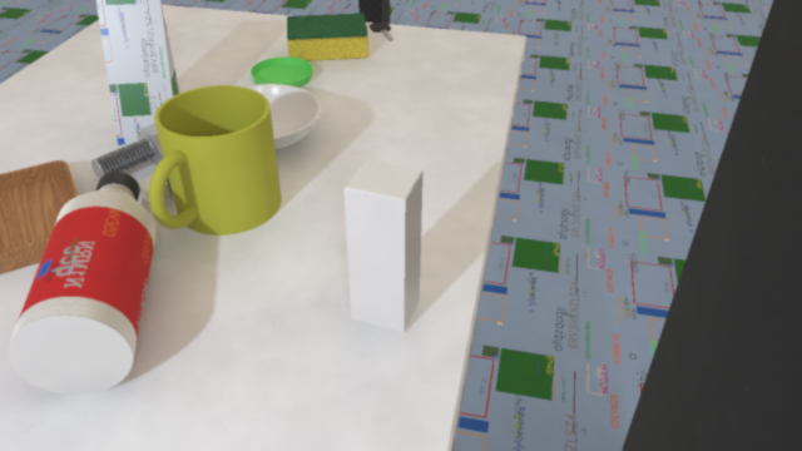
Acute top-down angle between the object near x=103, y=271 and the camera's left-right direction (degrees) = 81 degrees
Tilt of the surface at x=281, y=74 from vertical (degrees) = 90 degrees
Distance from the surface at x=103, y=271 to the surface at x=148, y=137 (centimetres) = 21.5 centimeters
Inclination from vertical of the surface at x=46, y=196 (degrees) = 90 degrees
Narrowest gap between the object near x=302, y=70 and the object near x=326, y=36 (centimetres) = 0.8 centimeters
